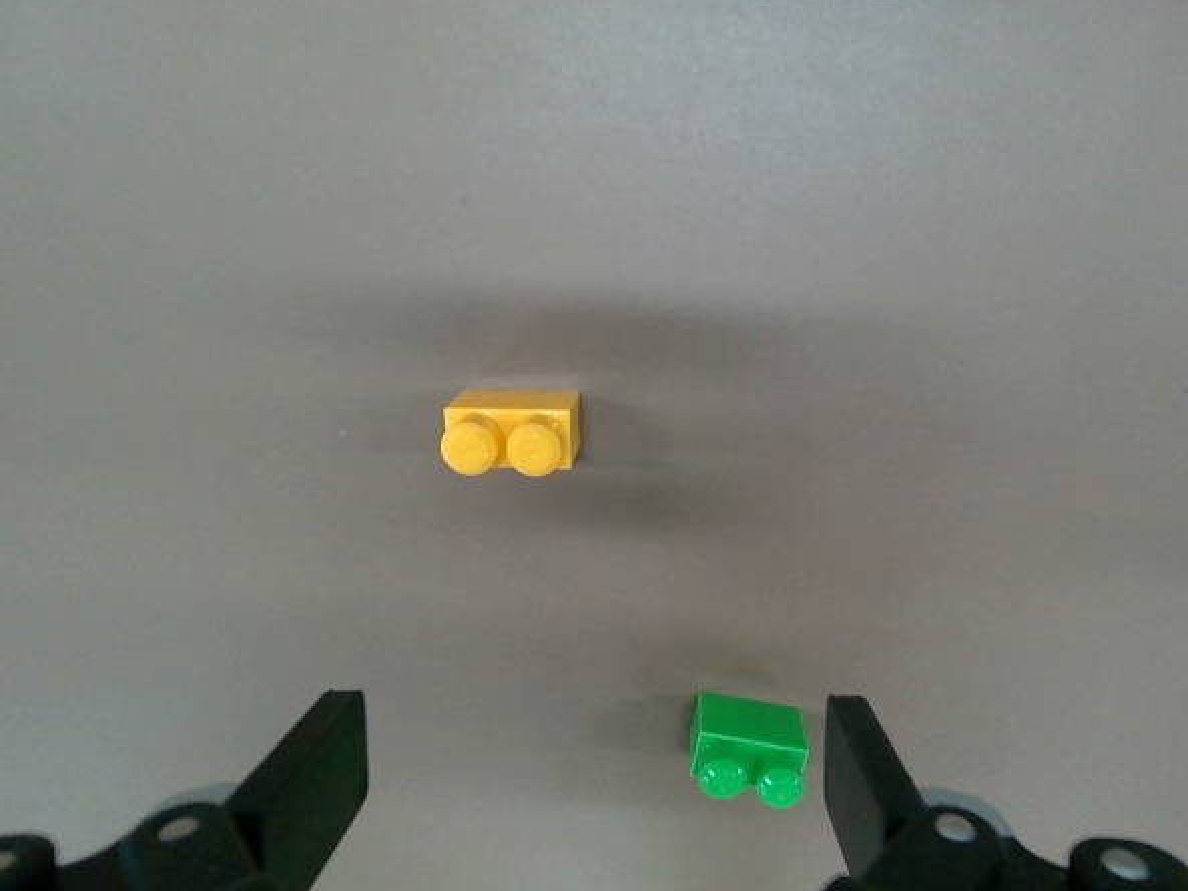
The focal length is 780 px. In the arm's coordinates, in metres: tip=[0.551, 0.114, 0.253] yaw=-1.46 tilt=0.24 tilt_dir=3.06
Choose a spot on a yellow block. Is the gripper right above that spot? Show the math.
Yellow block: at (496, 428)
Going straight down, the gripper lands at: (650, 379)
Gap right in the image ~ -0.074 m
Gap up in the image ~ -0.012 m
Image right, in the arm's axes = (cos(yaw), sin(yaw)) = (cos(-1.46), sin(-1.46)) = (0.111, -0.994)
Image up, in the arm's axes = (-sin(yaw), cos(yaw)) = (0.994, 0.111)
Move = gap right * image right + gap up * image up = -0.074 * (0.111, -0.994) + (-0.012) * (0.994, 0.111) = (-0.020, 0.072) m
Target = tip + move = (0.551, 0.114) + (-0.020, 0.072) = (0.531, 0.186) m
Distance to move = sqrt((-0.020)**2 + 0.072**2) = 0.075 m
Lined up (within 0.02 m)? 0.075 >= 0.02, so no
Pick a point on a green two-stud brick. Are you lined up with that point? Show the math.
Green two-stud brick: at (747, 741)
Going straight down, the gripper lands at: (650, 379)
Gap right in the image ~ 0.052 m
Gap up in the image ~ -0.200 m
Image right, in the arm's axes = (cos(yaw), sin(yaw)) = (cos(-1.46), sin(-1.46)) = (0.111, -0.994)
Image up, in the arm's axes = (-sin(yaw), cos(yaw)) = (0.994, 0.111)
Move = gap right * image right + gap up * image up = 0.052 * (0.111, -0.994) + (-0.200) * (0.994, 0.111) = (-0.193, -0.074) m
Target = tip + move = (0.551, 0.114) + (-0.193, -0.074) = (0.358, 0.040) m
Distance to move = sqrt((-0.193)**2 + (-0.074)**2) = 0.207 m
Lined up (within 0.02 m)? 0.207 >= 0.02, so no
